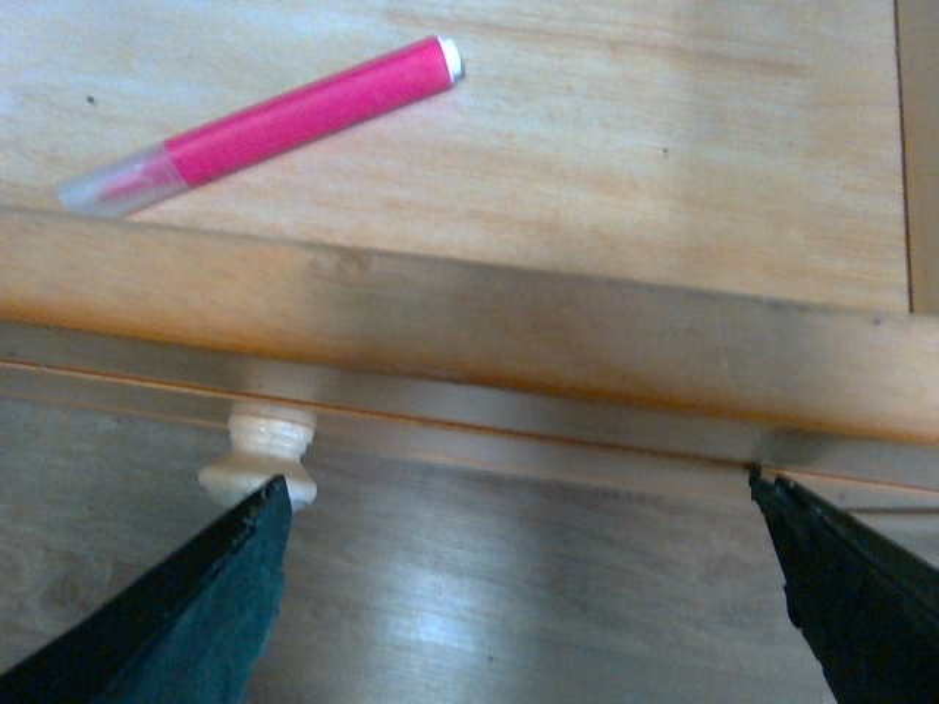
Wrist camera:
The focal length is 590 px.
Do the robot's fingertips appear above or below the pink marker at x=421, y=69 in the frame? In the frame, the robot's fingertips are below the pink marker at x=421, y=69.
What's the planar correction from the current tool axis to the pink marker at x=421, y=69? Move 24 millimetres left and 57 millimetres up.
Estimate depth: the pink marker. It's 184 millimetres away.
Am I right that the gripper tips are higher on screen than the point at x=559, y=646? Yes.
